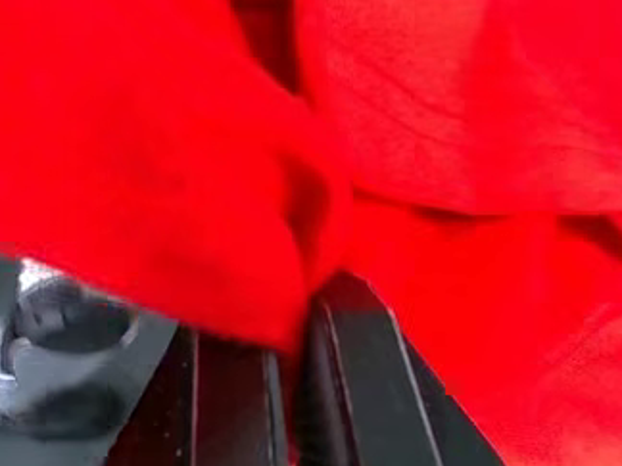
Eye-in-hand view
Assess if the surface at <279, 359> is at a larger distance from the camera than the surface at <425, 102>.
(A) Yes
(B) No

B

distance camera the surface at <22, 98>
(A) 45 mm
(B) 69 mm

B

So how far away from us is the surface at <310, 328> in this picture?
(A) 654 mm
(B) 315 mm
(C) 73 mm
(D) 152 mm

C

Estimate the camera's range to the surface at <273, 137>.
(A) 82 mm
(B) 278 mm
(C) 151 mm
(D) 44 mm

A

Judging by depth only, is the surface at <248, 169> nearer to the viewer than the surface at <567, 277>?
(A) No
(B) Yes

B

